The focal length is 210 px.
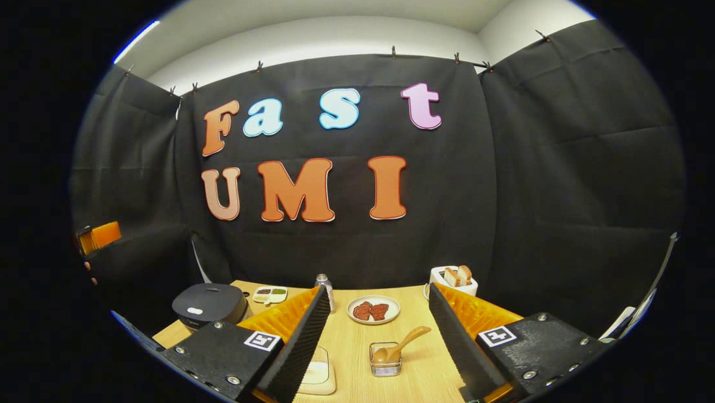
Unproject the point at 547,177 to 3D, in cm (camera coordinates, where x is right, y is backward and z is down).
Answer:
(74.1, -55.8, -10.2)

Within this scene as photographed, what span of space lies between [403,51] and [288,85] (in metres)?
0.663

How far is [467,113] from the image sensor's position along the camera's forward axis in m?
0.817

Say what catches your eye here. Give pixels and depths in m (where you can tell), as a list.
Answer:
- chopstick holder (385,360)
- divided dish (269,294): 0.787 m
- wooden table (353,385)
- toaster (451,279): 0.544 m
- plate (373,310): 0.648 m
- small bottle (325,282)

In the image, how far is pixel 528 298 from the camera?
22.48 inches

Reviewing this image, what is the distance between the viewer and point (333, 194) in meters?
0.856

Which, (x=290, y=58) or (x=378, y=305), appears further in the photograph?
(x=290, y=58)

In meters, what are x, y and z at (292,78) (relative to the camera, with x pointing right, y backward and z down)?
(-0.340, -0.821, -0.675)

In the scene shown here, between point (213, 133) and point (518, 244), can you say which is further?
point (213, 133)

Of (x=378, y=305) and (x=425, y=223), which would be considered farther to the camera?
(x=425, y=223)

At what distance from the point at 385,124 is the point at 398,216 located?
17.63 inches

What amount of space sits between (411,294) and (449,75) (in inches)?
46.67

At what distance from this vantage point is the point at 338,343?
485 millimetres

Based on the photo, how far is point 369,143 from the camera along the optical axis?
83.4cm

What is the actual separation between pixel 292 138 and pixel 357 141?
11.41 inches

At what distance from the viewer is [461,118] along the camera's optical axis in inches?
32.19

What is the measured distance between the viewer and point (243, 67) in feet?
2.780

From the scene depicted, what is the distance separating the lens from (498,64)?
2.243 feet
